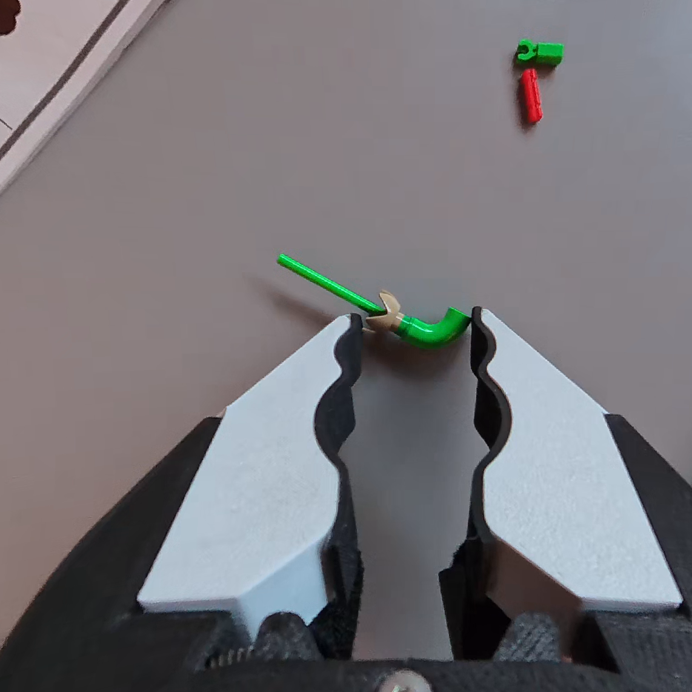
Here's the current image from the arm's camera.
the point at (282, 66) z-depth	16.1 centimetres
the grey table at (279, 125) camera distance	16.1 centimetres
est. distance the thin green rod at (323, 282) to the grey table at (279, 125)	5.3 centimetres
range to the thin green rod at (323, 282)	15.0 centimetres
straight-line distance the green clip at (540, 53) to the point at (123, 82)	12.9 centimetres
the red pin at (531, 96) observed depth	14.8 centimetres
